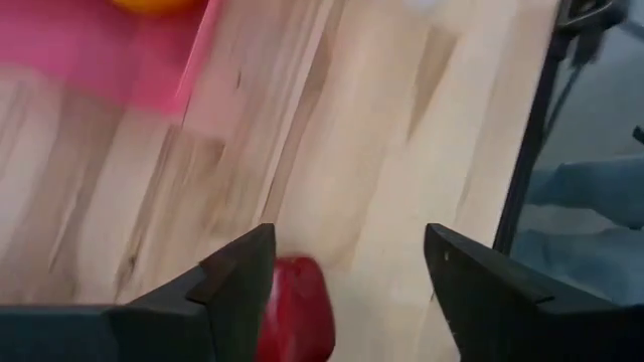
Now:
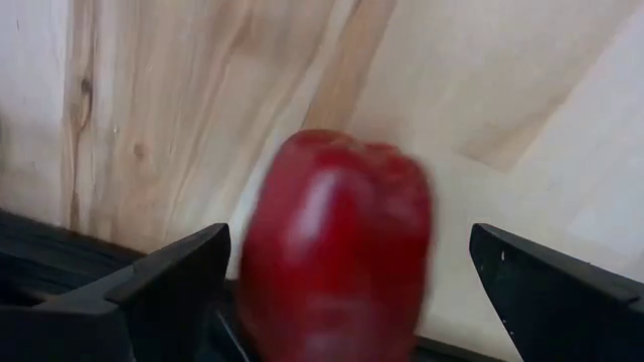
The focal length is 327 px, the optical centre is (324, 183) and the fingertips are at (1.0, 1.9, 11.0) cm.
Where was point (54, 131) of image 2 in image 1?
[107, 289]
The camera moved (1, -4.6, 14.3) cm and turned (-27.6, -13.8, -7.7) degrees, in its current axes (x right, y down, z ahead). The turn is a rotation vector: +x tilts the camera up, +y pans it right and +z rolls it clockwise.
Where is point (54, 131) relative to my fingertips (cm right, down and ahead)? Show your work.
In image 1: (107, 289)
Lens distortion: small
With the camera's turn undone = (107, 289) rotated by (27.6, 13.8, 7.7) degrees = (209, 103)
Disparity in x = 209 - 54 = 155 px
Pixels from centre = 209 - 324 = -115 px
Depth = (focal length * move right - pixels from centre * move ahead) / disparity = (327 * 1 - (-115) * 14.3) / 155 = (327 - (-1644.5)) / 155 = 1971.5 / 155 = 12.7 cm
Right of the camera = (x - centre x) * depth / focal length = (54 - 324) * 12.7 / 327 = -10.5 cm
Down from the camera = (y - centre y) * depth / focal length = (131 - 183) * 12.7 / 327 = -2.0 cm
From the fingertips = (right, down, depth) - fingertips = (-10.5, -2.0, 12.7) - (1.0, 1.9, 11.0) = (-11.5, -3.9, 1.7) cm
Between the fingers? no
